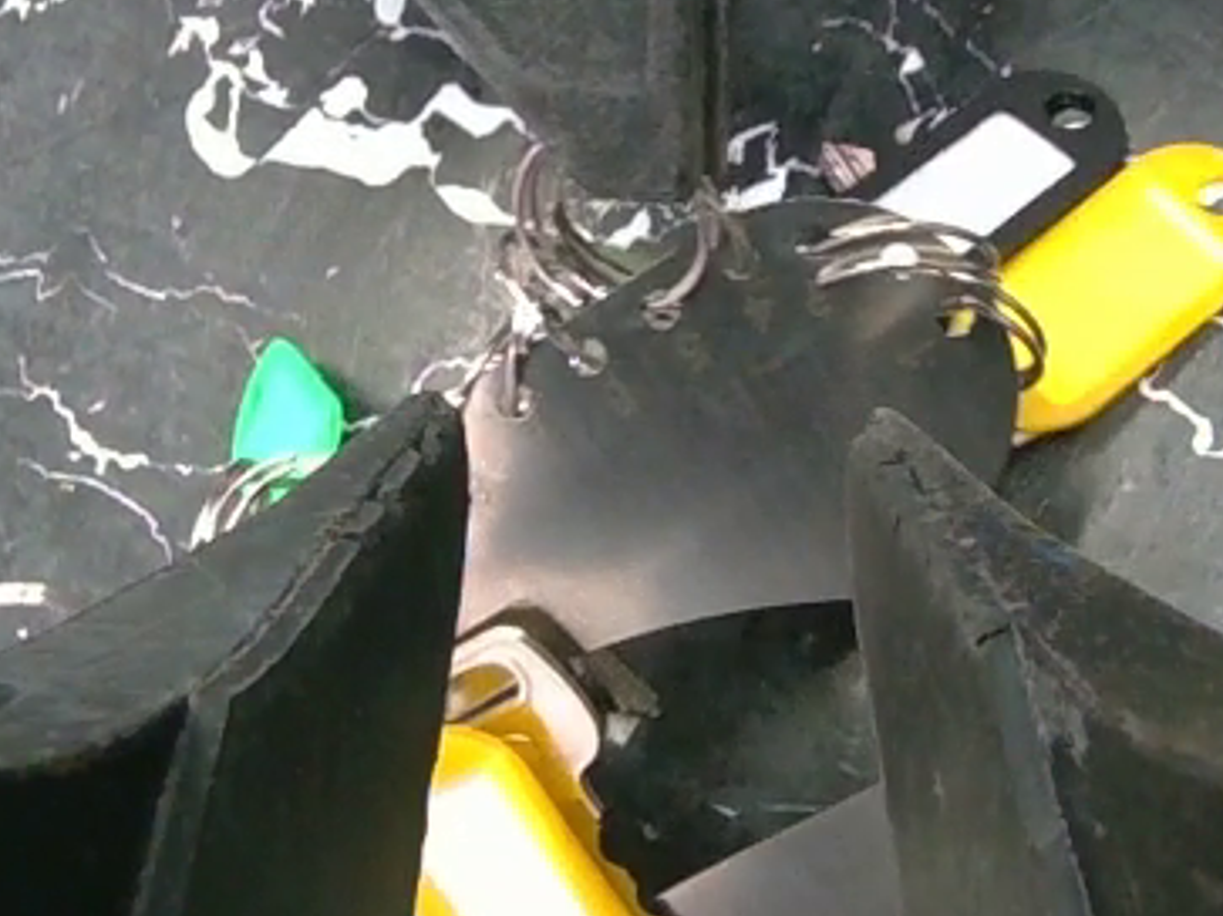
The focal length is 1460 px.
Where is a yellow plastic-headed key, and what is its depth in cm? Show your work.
Location: (1150, 257)
Opposite edges: (1068, 212), (1178, 344)
Span in pixels = sqrt((1178 - 1068)^2 + (344 - 212)^2) = 172 px
Physical span: about 2.2 cm
Depth = focal length * physical span / span in pixels = 1460 * 2.2 / 172 = 18.7 cm
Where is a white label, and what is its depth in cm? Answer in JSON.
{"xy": [1002, 159], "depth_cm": 20.0}
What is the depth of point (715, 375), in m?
0.180
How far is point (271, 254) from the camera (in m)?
0.238
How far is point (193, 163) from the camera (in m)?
0.250
